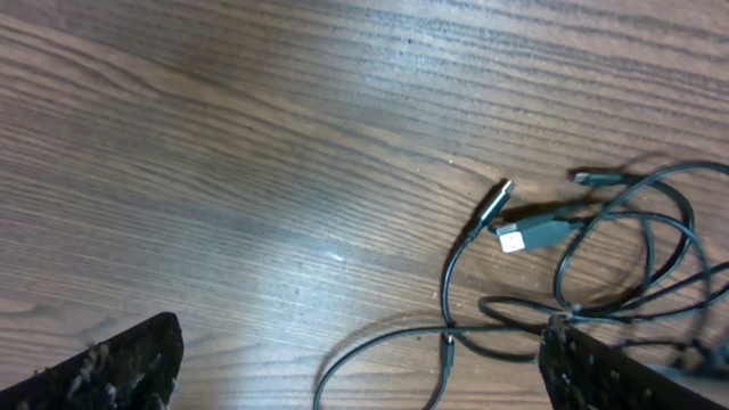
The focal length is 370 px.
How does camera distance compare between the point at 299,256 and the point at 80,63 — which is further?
the point at 299,256

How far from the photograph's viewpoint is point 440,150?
0.690ft

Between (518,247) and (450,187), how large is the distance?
0.064m

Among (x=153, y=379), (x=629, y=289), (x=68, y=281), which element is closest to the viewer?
(x=153, y=379)

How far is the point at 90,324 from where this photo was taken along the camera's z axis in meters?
0.235

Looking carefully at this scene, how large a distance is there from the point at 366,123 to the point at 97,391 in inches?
6.38

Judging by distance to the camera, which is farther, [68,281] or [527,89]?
[68,281]

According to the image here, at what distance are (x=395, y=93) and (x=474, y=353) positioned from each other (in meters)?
0.203

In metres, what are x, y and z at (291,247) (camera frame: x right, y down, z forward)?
(-0.046, 0.026, 0.226)

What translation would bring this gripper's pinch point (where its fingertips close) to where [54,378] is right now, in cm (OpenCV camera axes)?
(-5.0, -0.5, -3.5)

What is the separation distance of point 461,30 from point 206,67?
0.420 feet

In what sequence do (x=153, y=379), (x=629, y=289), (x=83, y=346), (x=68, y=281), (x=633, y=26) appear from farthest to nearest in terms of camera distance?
(x=629, y=289) > (x=83, y=346) > (x=68, y=281) > (x=633, y=26) > (x=153, y=379)

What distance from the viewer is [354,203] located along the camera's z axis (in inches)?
8.61

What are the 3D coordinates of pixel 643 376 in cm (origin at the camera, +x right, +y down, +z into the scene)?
(4.9, 3.0, 6.5)

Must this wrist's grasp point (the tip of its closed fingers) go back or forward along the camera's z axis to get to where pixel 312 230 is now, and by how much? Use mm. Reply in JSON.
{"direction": "forward", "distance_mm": 128}

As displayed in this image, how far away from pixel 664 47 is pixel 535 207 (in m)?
0.108

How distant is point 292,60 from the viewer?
0.183m

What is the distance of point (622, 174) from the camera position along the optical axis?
229mm

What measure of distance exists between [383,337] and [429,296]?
0.150 feet

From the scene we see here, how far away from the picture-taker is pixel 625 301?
0.274 m

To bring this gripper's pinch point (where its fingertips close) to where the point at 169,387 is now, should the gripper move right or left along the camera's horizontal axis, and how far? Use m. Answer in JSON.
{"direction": "left", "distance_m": 0.047}

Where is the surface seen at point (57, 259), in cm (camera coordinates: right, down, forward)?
(-18.0, 3.1, 21.4)

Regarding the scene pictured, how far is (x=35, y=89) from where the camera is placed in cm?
17.7

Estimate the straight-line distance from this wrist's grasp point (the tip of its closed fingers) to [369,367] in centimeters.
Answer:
20.0

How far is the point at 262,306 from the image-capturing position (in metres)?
0.243

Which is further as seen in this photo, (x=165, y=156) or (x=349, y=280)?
(x=349, y=280)

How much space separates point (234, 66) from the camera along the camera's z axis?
182 mm
